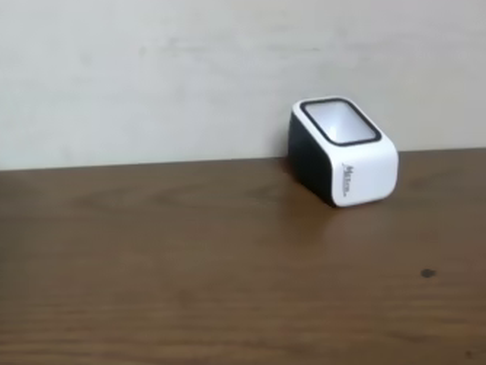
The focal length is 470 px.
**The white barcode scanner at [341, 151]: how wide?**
~12 cm

